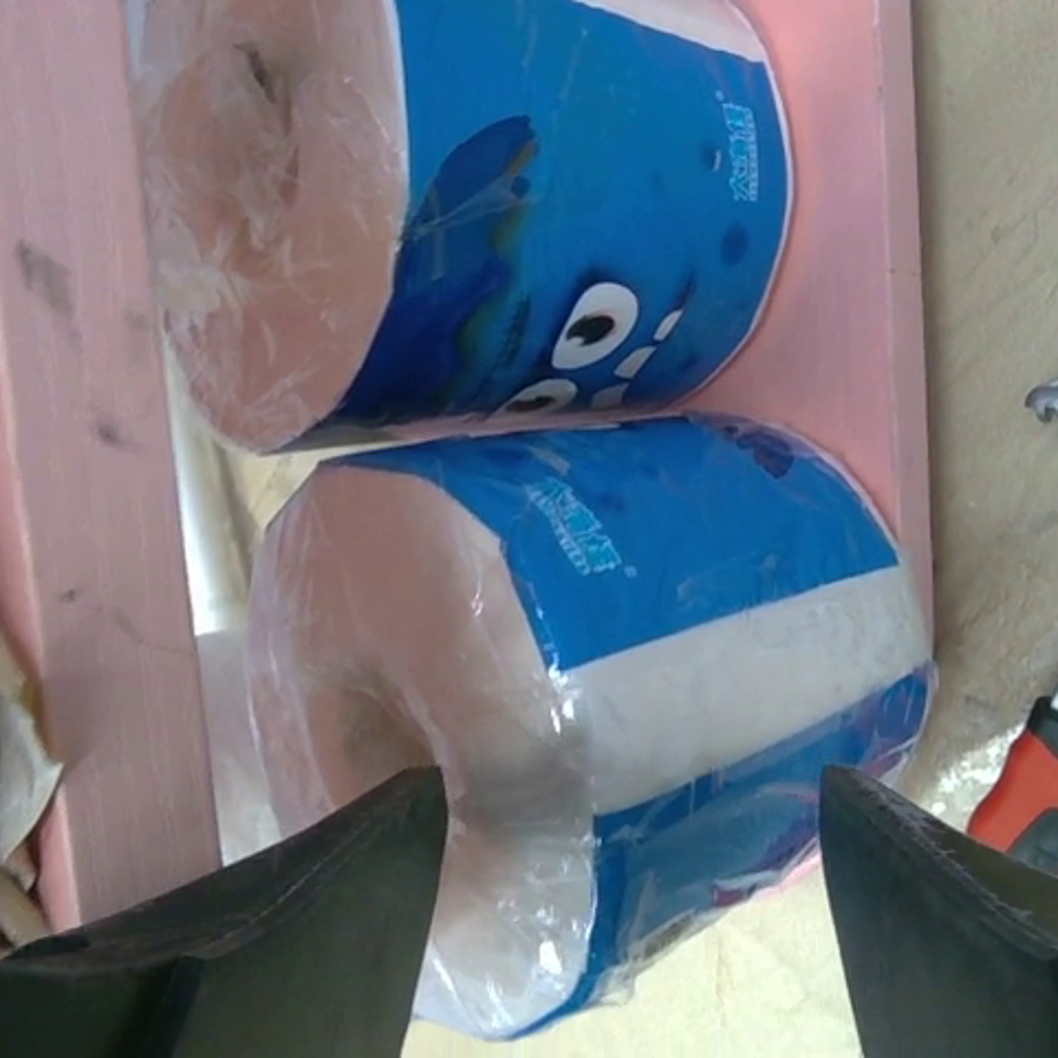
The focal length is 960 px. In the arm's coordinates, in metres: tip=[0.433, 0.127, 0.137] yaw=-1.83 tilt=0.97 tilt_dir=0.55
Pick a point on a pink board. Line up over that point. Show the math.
Pink board: pixel (1, 298)
Going straight down, the gripper lands at: (623, 777)
Gap right in the image ≈ -0.005 m
Gap up in the image ≈ 0.066 m
Image right, in the arm's axes = (cos(yaw), sin(yaw)) = (cos(-1.83), sin(-1.83)) = (-0.256, -0.967)
Image up, in the arm's axes = (-sin(yaw), cos(yaw)) = (0.967, -0.256)
Move = gap right * image right + gap up * image up = -0.005 * (-0.256, -0.967) + 0.066 * (0.967, -0.256) = (0.065, -0.012) m
Target = tip + move = (0.433, 0.127) + (0.065, -0.012) = (0.498, 0.115) m
Distance to move = sqrt(0.065^2 + (-0.012)^2) = 0.066 m
Lined up before the move (within 0.02 m)? 0.066 >= 0.02, so no
